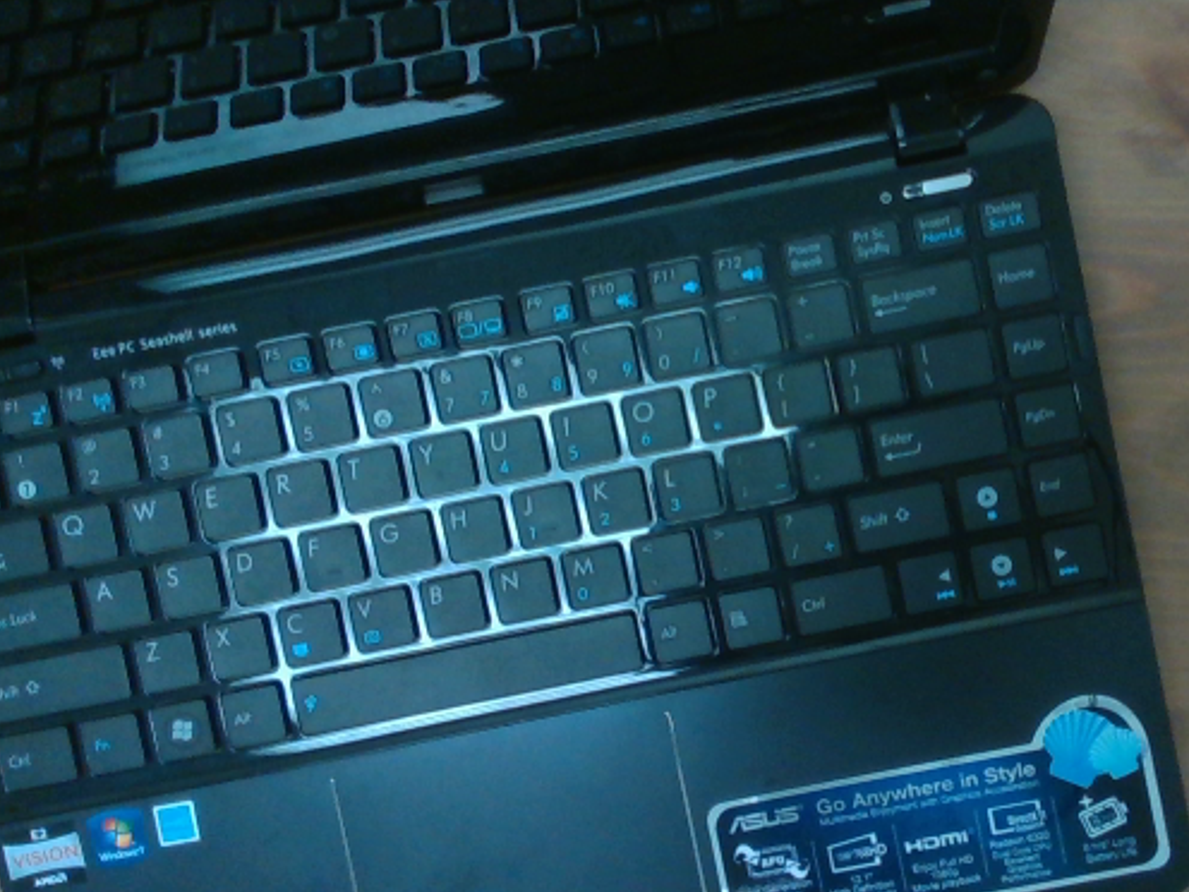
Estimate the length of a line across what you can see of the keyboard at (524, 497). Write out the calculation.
Physical size ≈ 11.9 cm
Opposite edges: (475, 242), (564, 699)
Apparent size = √((564 − 475)² + (699 − 242)²) = 466 px
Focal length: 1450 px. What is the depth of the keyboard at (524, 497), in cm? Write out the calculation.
Depth = focal length × physical size ÷ apparent size = 1450 × 11.9 ÷ 466 = 37.0 cm
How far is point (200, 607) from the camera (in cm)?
37.1
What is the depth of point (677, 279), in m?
0.374
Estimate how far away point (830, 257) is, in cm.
37.3
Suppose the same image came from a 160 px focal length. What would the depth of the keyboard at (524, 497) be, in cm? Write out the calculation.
Depth = focal length × physical size ÷ apparent size = 160 × 11.9 ÷ 466 = 4.1 cm
